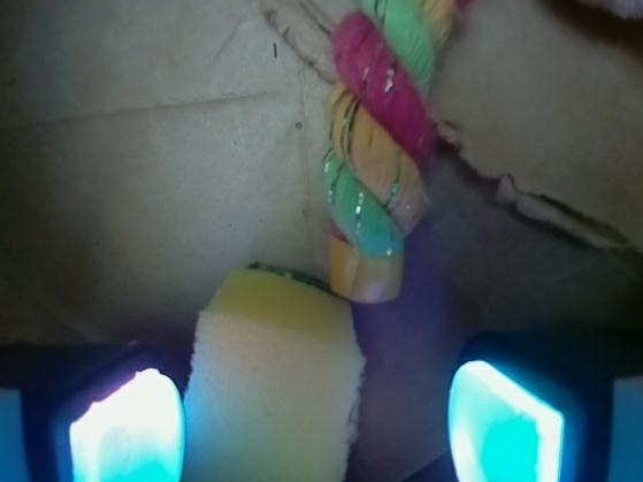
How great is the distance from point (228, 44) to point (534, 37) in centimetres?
6.2

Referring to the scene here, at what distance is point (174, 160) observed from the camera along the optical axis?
0.277ft

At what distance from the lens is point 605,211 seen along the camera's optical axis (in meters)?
0.077

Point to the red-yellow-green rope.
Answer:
(380,151)

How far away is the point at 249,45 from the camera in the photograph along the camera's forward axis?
7.7 centimetres

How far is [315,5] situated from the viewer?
0.241ft

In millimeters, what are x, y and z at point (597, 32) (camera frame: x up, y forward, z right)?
(41, 70, 55)

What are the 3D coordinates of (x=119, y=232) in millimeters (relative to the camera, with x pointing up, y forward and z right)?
(2, 88, -48)

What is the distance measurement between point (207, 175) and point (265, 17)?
3.6cm

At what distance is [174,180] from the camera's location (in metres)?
0.085

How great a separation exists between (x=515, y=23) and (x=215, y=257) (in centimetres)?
8.1

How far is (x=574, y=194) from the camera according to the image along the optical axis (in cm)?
7.7

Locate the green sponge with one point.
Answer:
[270,387]

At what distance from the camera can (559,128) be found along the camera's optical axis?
7.5 cm

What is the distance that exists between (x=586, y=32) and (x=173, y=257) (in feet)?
0.330

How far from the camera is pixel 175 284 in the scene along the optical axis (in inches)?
3.58
